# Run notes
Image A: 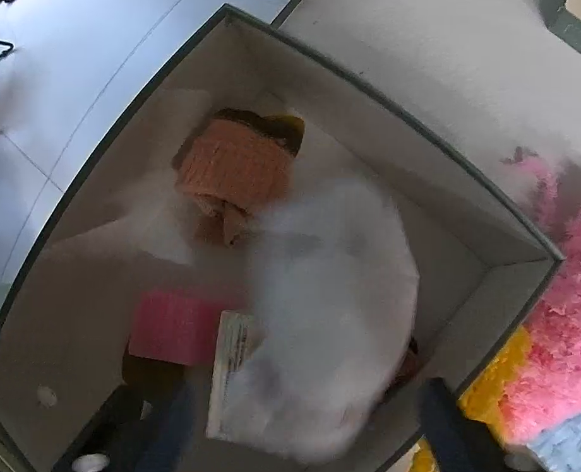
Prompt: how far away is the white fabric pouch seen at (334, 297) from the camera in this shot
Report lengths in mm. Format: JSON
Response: {"value_mm": 174}

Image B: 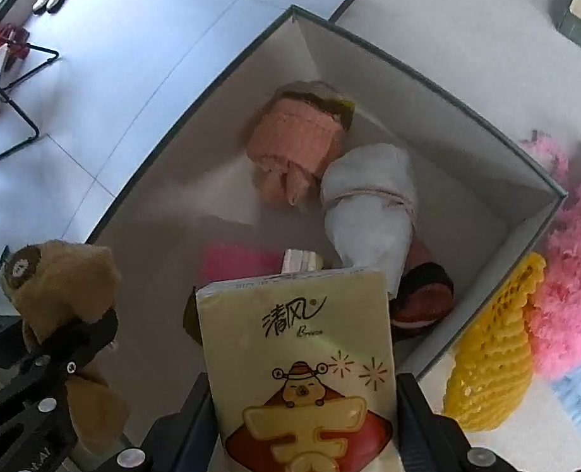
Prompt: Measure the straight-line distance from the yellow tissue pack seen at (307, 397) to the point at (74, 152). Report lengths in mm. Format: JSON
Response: {"value_mm": 1308}

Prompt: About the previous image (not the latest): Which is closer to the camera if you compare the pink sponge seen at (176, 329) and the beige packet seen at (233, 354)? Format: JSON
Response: {"value": "beige packet"}

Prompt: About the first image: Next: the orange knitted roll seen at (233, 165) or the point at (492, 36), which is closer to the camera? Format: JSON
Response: {"value": "orange knitted roll seen at (233, 165)"}

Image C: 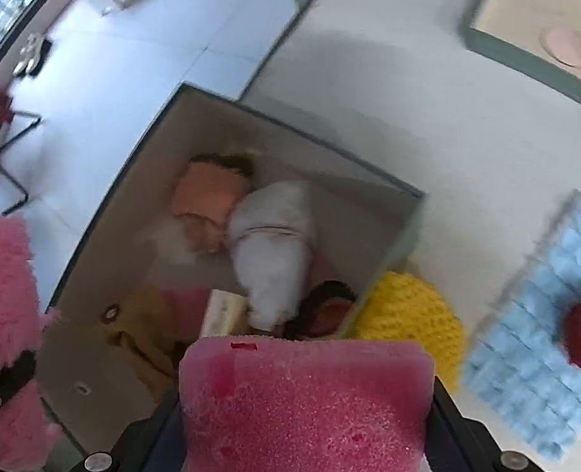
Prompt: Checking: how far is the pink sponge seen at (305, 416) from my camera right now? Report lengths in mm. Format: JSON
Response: {"value_mm": 90}

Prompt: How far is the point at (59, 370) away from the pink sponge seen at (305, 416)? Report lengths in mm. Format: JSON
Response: {"value_mm": 312}

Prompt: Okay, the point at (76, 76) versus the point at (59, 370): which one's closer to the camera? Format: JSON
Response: {"value": "point at (59, 370)"}

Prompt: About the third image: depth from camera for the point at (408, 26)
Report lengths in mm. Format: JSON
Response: {"value_mm": 359}

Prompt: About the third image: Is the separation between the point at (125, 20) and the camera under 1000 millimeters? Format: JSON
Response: {"value": false}

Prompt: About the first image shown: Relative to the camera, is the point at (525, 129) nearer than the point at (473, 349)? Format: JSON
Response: {"value": false}

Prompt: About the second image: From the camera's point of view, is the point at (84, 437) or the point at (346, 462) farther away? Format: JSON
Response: {"value": "point at (84, 437)"}

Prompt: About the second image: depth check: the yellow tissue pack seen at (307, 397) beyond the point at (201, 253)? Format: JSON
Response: {"value": false}

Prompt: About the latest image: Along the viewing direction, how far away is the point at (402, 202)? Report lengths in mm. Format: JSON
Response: {"value_mm": 228}

